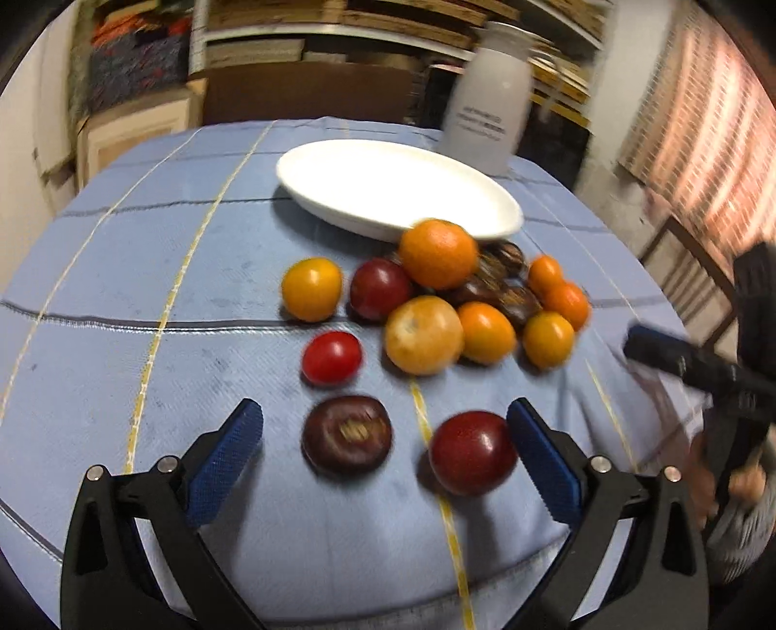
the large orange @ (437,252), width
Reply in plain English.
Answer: Somewhere near 4.3 centimetres.
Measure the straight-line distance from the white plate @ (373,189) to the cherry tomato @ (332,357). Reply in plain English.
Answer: It comes to 23.9 centimetres.
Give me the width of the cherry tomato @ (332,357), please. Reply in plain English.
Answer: Somewhere near 2.9 centimetres.
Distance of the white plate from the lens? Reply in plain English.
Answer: Approximately 31.1 centimetres.
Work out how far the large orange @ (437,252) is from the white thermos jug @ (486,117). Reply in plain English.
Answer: That's roughly 39.8 centimetres.
